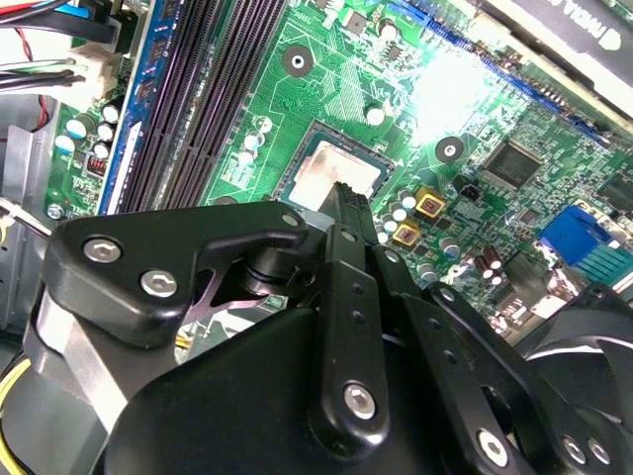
**Question:** Nearer to camera: point x=515, y=170, or point x=168, y=333?
**Answer:** Point x=168, y=333.

**Question:** How far away does point x=355, y=329 sit from the point where this was shot, in meters?
**Answer:** Approx. 0.079 m.

**Question:** What's the extra depth of point x=28, y=202 beyond point x=549, y=358, in meters?
**Answer:** Approx. 0.032 m.

